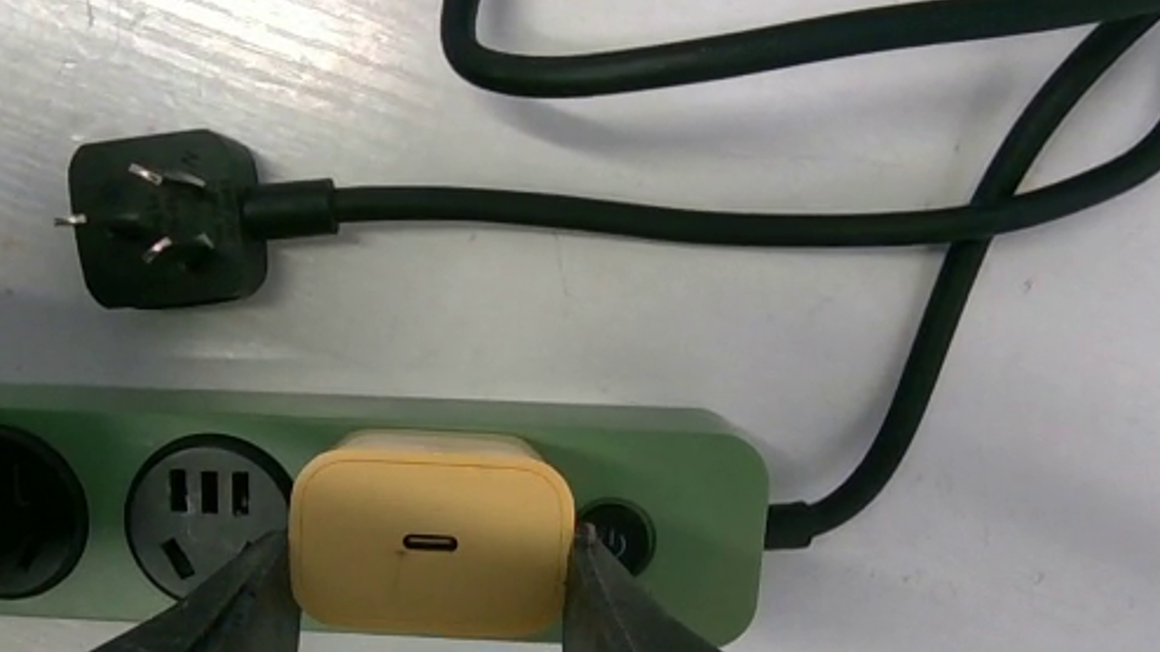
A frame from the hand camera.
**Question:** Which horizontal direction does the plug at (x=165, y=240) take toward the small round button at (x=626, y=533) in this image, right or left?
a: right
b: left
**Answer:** a: right

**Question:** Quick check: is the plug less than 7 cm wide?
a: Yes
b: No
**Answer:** a: Yes

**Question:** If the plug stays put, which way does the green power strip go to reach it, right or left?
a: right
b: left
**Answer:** b: left

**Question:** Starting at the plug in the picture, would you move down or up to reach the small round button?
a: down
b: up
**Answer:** a: down

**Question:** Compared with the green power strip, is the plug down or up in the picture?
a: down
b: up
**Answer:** b: up

